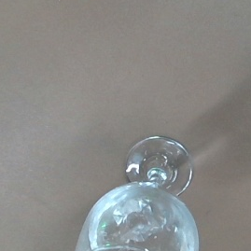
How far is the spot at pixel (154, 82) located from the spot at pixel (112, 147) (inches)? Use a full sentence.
Going straight from the spot at pixel (154, 82) to the spot at pixel (112, 147) covers 3.1 inches.

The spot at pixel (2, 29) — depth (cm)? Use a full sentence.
The spot at pixel (2, 29) appears at a camera distance of 37.1 centimeters.

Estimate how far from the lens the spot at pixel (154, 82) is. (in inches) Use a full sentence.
The spot at pixel (154, 82) lies at roughly 13.9 inches from the camera.

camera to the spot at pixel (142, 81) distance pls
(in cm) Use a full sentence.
From the viewpoint of this photo, the spot at pixel (142, 81) is 35.6 centimeters away.

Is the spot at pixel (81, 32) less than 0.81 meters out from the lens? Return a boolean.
true

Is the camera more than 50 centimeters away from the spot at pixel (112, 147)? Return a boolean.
false

